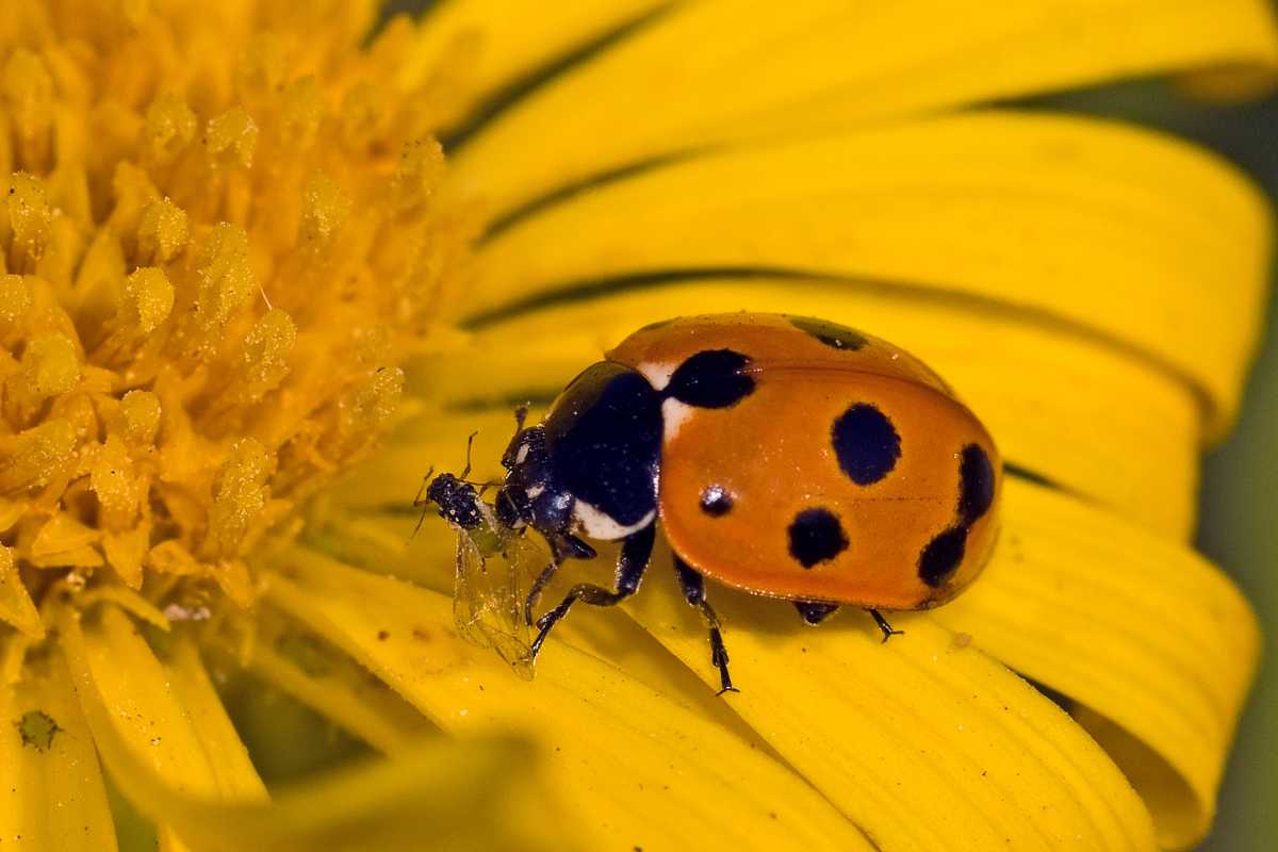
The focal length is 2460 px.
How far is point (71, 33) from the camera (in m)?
0.034
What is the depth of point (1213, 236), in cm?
3.8
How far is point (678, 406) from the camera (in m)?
0.030
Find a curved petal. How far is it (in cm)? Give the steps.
Pixel: (971, 241)
Edges: (498, 234), (1265, 247)
Size in pixels = sqrt((1265 - 498)**2 + (247 - 234)**2) = 767 px
Real size ~ 1.1 cm
Distance = focal length * real size / size in pixels = 2460 * 1.1 / 767 = 3.5 cm
